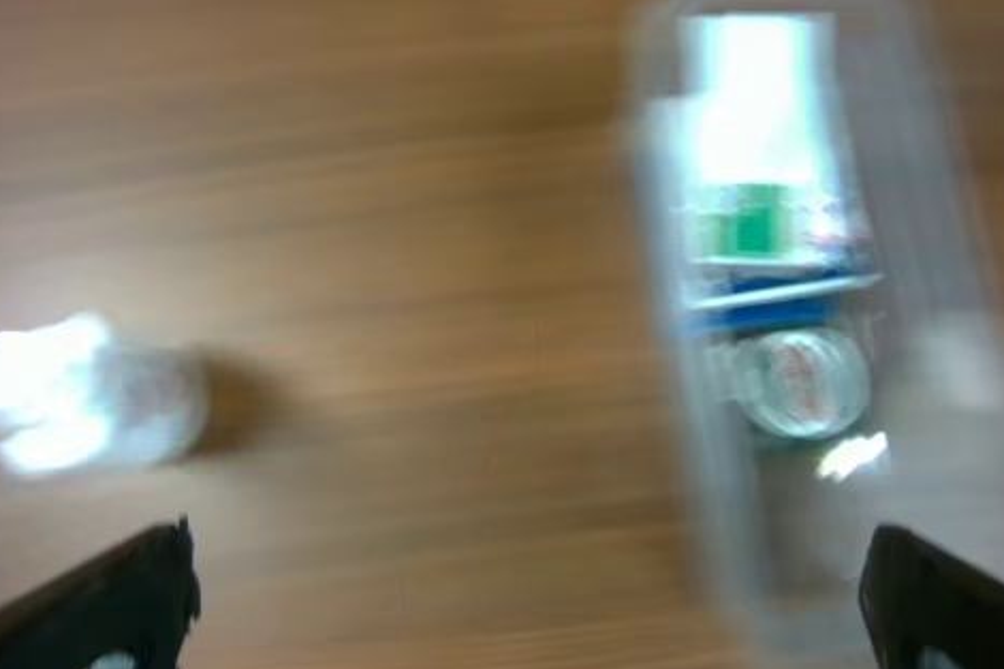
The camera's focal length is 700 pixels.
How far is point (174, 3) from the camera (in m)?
0.420
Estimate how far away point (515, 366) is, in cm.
38.9
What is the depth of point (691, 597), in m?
0.371
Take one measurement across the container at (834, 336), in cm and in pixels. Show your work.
Actual size ≈ 19.9 cm
Edges: (670, 354), (992, 301)
Apparent size = √((992 - 670)² + (354 - 301)²) = 326 px
